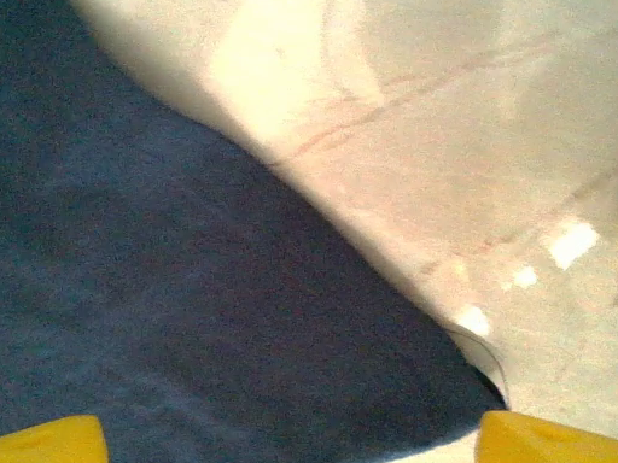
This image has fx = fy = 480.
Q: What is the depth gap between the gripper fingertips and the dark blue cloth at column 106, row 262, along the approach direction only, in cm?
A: 7.0 centimetres
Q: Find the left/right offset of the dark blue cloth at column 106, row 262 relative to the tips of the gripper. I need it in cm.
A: Left by 5.9 centimetres
